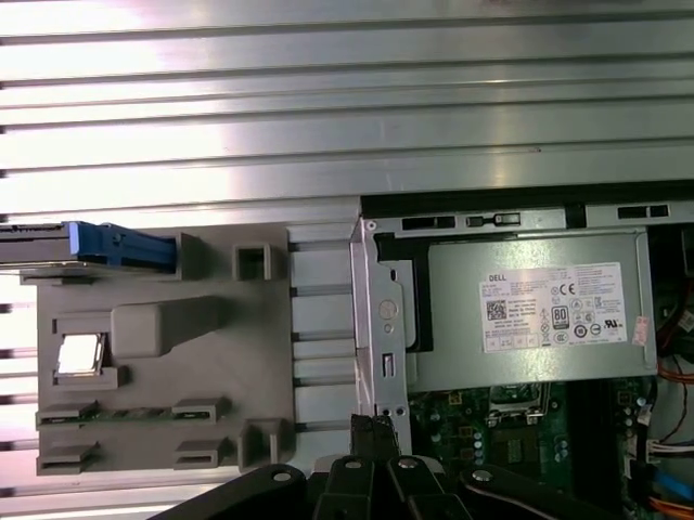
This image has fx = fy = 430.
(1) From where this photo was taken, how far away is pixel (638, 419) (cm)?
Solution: ~35.0 centimetres
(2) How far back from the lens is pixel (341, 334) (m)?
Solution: ~0.378 metres
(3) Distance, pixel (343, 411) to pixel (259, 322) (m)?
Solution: ~0.107 metres
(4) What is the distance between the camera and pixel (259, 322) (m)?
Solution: ~0.371 metres
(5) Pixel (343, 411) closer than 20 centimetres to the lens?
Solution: nope
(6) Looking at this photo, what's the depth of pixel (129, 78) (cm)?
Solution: ~38.1 centimetres
